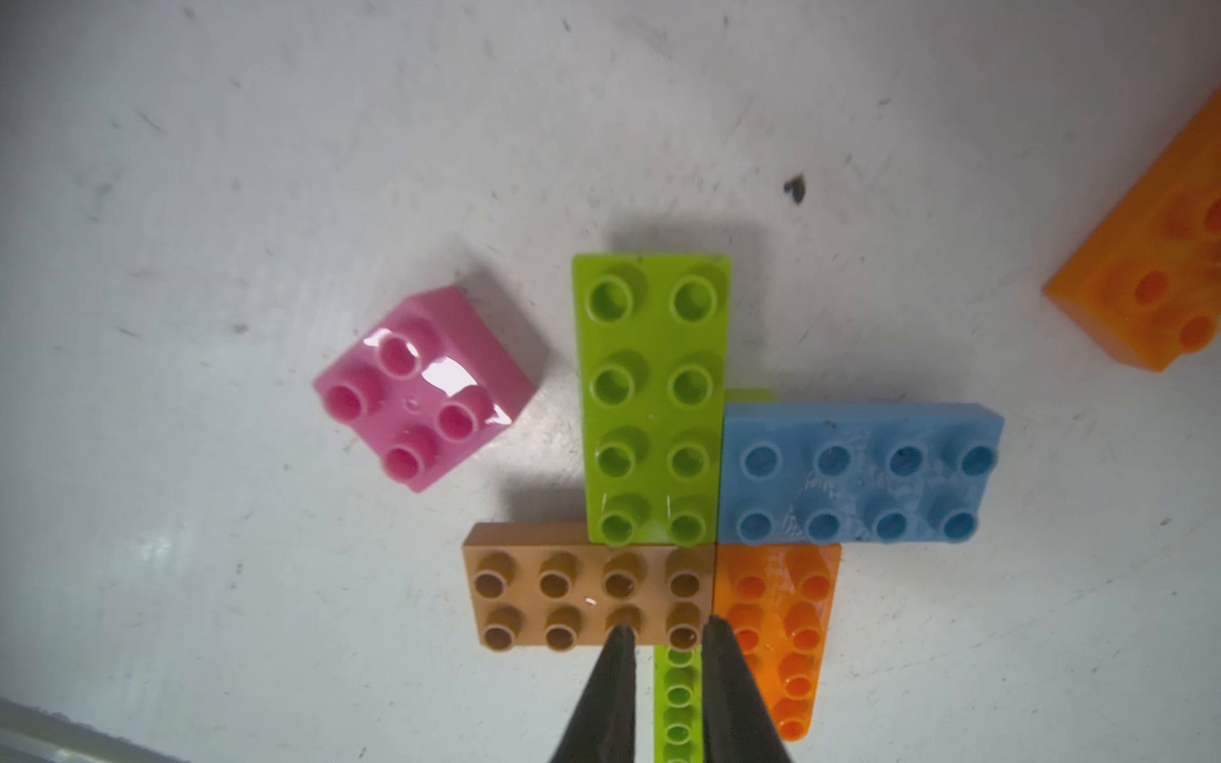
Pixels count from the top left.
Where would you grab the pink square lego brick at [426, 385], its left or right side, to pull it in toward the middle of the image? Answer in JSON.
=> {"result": "right"}
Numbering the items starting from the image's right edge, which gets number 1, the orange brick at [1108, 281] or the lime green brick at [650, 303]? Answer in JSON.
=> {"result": "the orange brick"}
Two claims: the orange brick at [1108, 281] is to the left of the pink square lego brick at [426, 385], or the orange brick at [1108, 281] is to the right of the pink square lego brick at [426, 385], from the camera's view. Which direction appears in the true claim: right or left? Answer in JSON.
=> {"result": "right"}
